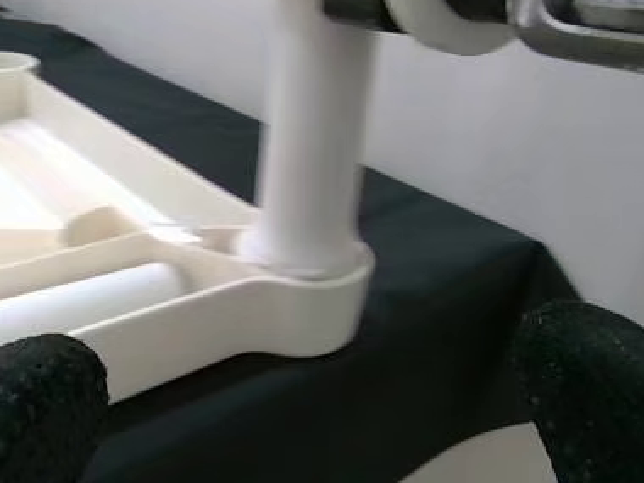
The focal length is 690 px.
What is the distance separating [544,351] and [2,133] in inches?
16.08

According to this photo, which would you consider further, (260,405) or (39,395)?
(260,405)

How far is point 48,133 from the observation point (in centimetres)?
46.3

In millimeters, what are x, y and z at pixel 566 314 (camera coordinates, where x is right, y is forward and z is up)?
(33, 96, -10)

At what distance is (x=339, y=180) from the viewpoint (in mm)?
263

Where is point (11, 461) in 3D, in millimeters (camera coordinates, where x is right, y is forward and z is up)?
(-31, 66, -22)

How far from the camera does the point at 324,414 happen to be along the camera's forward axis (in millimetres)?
279

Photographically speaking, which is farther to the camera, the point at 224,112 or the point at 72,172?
the point at 224,112

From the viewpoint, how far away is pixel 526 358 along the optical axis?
3.93 inches

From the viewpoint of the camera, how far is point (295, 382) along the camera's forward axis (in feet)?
0.872

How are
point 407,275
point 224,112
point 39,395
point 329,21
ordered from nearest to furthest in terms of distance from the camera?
1. point 39,395
2. point 329,21
3. point 407,275
4. point 224,112

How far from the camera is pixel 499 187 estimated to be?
0.445 meters

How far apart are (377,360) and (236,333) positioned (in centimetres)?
7.1

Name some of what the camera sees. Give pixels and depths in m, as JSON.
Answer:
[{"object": "white leg", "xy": [310, 111], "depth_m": 0.248}]

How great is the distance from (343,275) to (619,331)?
190mm

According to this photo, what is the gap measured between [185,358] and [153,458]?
0.042 meters

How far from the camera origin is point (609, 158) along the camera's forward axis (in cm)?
39.7

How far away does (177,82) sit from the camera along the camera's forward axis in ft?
2.247
